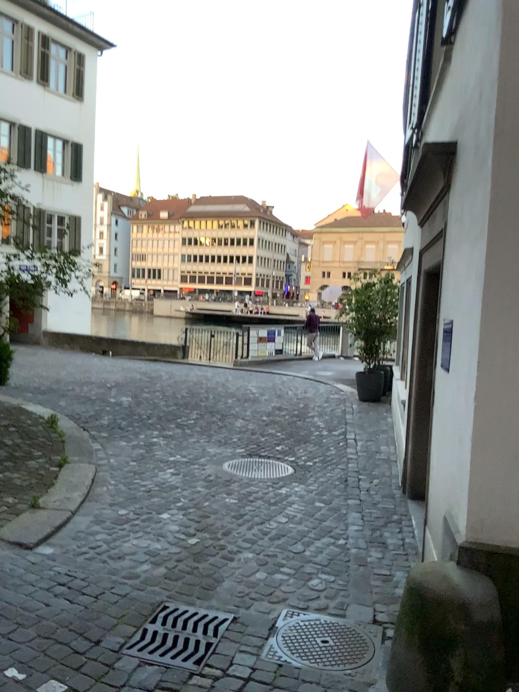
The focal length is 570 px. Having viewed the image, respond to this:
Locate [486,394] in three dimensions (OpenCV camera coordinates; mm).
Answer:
(923, 228, 2324)

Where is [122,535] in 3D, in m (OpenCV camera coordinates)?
(-0.89, 1.28, 3.74)

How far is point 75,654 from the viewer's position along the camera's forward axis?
2.45 metres

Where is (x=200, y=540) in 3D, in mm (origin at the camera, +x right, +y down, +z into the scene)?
(-385, 1334, 3791)

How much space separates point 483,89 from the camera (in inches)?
94.7

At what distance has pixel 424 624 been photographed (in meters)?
2.25

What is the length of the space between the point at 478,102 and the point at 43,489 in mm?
3843

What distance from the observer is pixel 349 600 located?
316 cm

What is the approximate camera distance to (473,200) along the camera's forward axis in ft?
8.22

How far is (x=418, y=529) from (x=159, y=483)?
6.89 ft

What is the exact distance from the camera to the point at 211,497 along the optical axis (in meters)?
4.62

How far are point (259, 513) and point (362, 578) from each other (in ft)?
3.68

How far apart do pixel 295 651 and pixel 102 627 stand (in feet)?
2.95

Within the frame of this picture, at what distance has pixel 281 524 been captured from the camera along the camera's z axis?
4191 mm

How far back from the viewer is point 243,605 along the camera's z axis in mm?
3041

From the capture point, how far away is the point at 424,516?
3584 millimetres

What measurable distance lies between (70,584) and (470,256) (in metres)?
2.59
